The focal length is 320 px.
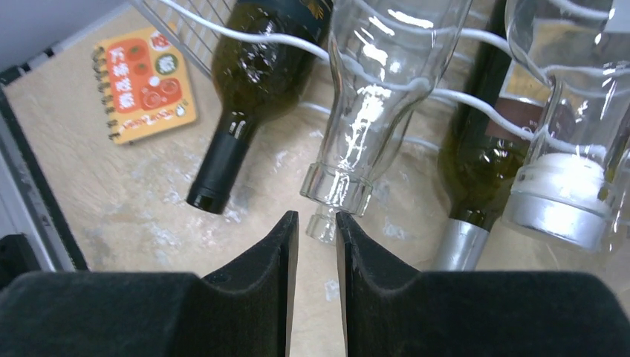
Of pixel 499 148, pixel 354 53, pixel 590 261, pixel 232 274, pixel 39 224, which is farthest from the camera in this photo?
pixel 39 224

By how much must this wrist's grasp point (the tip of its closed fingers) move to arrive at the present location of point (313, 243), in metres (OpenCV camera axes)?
(-0.004, 0.035, 0.125)

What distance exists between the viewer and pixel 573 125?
12.8 cm

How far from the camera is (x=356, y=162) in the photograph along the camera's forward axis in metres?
0.152

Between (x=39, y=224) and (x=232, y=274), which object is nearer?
(x=232, y=274)

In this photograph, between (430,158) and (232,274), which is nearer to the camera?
(232,274)

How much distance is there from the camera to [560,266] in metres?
0.255

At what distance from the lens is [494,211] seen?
0.694 feet

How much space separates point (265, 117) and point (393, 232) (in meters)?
0.139

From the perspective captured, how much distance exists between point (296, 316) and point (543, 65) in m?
0.239

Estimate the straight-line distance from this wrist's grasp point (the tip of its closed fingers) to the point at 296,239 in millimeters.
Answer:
21

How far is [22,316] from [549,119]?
16.7 centimetres

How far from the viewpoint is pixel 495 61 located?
213 mm

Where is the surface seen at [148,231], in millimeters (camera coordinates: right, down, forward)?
(-155, 43, 289)

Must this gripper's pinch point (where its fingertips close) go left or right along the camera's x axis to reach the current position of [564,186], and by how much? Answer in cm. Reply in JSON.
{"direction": "right", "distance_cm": 9.3}

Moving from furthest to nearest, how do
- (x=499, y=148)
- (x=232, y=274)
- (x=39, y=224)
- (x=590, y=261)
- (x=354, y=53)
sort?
(x=39, y=224), (x=590, y=261), (x=499, y=148), (x=354, y=53), (x=232, y=274)

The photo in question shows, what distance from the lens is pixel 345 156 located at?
151 millimetres

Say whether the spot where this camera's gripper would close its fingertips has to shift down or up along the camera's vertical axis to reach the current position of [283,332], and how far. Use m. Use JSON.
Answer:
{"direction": "down", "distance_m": 0.028}

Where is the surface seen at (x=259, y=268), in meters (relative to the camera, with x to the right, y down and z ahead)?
(-0.016, 0.021, 0.082)

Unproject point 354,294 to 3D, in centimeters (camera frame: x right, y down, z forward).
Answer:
(0.9, 2.8, 8.2)

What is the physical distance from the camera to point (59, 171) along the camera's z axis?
30.5cm

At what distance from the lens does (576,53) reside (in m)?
0.137

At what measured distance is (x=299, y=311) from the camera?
0.882ft

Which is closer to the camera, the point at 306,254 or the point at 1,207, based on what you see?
the point at 306,254

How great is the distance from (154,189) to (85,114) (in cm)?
10.7

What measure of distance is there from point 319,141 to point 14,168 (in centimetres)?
29.8

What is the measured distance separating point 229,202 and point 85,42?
225 mm
